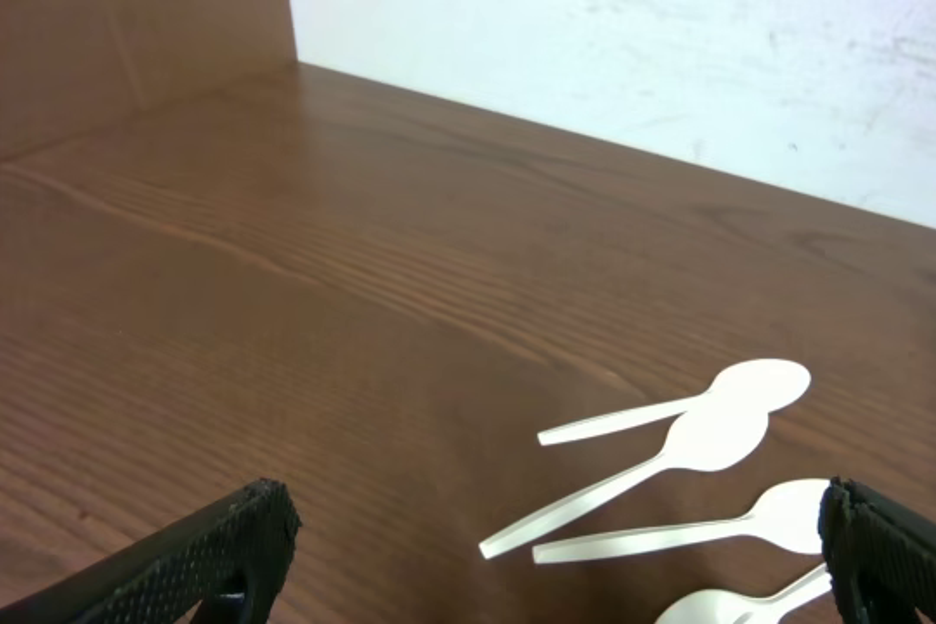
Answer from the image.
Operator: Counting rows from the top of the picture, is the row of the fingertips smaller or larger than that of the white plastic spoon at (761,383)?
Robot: Larger.
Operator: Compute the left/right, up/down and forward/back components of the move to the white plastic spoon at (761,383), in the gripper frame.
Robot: Right: 5.0 inches, then down: 4.5 inches, then forward: 8.3 inches.
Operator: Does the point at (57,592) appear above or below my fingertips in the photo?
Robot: Below.
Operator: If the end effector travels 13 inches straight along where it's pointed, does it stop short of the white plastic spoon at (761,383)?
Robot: No.
